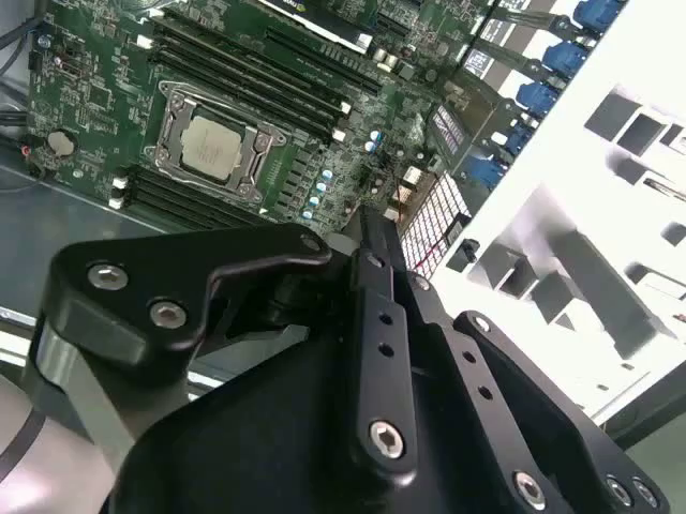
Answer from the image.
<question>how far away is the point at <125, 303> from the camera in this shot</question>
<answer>The point at <125, 303> lies at roughly 7.1 cm from the camera.</answer>
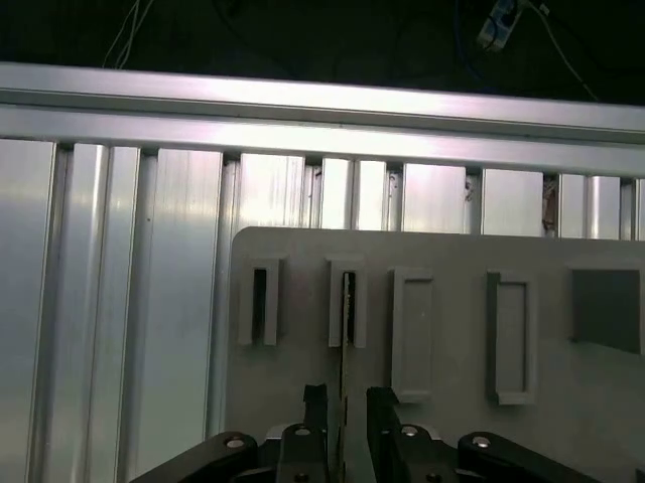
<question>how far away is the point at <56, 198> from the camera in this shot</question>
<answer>The point at <56, 198> lies at roughly 19.1 cm from the camera.</answer>
